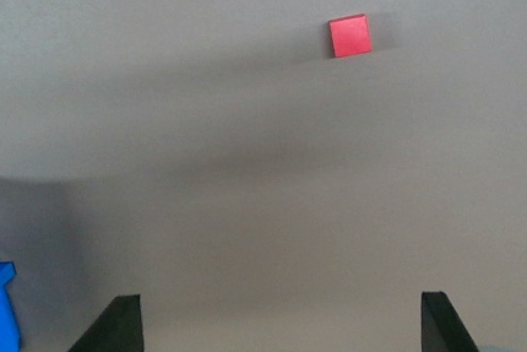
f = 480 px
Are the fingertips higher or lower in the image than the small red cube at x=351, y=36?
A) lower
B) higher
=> A
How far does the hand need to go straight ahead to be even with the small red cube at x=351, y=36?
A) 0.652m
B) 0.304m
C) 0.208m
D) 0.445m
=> B
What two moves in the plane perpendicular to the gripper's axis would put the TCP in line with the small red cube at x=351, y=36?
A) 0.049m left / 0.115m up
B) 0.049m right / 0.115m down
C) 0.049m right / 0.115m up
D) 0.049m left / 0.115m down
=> C
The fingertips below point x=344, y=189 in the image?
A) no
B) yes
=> B
